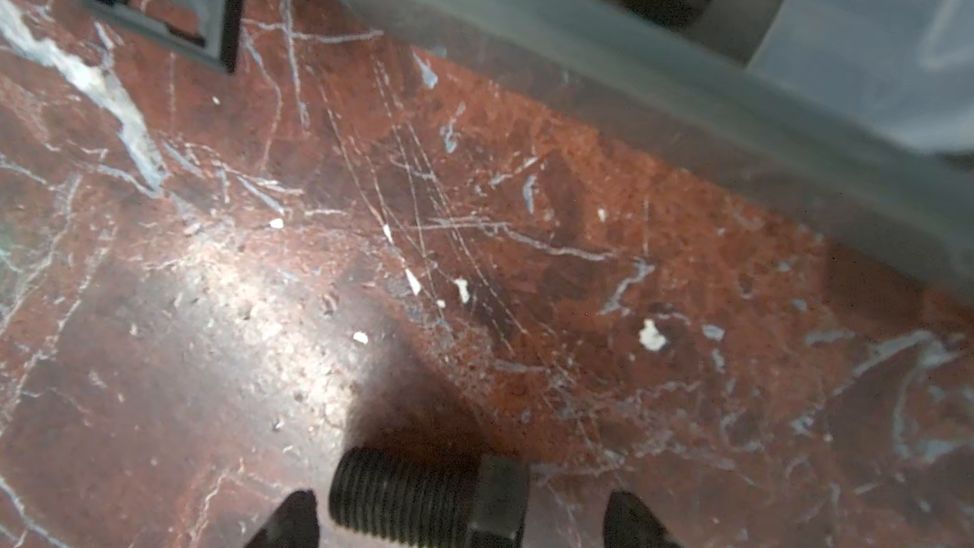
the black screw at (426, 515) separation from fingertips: 5 millimeters
